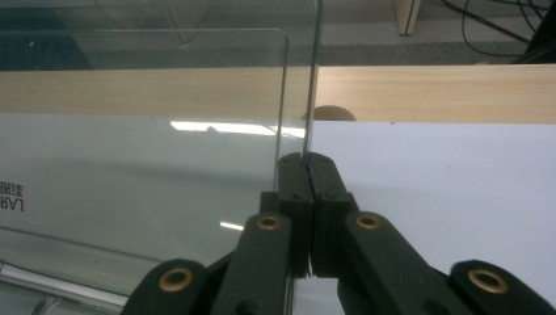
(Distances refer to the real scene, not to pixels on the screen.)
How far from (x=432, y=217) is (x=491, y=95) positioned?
0.488 ft

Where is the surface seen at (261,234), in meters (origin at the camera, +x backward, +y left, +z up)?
(-0.066, 0.004, -0.018)

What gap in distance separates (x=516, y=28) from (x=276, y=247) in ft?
5.868

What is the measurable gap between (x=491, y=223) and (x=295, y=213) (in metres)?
0.145

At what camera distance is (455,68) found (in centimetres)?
26.9

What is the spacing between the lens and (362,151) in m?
0.201

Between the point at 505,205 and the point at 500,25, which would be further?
the point at 500,25

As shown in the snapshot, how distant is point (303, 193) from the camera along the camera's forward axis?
0.082 m

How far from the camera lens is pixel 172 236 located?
0.547ft

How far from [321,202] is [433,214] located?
0.123 m

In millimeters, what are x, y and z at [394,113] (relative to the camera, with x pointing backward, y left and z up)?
(-246, -101, 38)

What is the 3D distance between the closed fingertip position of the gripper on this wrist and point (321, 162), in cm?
1.2

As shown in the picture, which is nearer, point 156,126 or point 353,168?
point 353,168

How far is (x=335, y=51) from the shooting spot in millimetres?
1401

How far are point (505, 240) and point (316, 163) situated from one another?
0.130 m

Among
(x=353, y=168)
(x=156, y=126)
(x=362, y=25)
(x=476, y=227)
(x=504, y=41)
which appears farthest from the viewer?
(x=362, y=25)

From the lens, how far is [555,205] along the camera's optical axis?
0.162m

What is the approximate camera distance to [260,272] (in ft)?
0.180

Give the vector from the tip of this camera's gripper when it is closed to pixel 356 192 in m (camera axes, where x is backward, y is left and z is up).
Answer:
(-0.072, -0.042, -0.016)

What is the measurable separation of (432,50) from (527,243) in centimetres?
140.7

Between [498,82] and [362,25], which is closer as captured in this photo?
[498,82]

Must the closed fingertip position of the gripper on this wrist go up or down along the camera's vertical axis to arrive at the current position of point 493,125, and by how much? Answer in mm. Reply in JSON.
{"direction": "up", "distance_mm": 29}

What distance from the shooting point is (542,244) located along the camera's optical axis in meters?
0.152

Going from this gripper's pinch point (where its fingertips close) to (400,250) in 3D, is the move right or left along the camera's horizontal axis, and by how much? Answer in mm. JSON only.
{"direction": "right", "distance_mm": 17}

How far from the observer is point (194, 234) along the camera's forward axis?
16.5 cm

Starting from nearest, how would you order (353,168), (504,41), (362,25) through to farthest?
(353,168)
(504,41)
(362,25)

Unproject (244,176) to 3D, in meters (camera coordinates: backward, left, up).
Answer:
(-0.180, 0.021, -0.012)
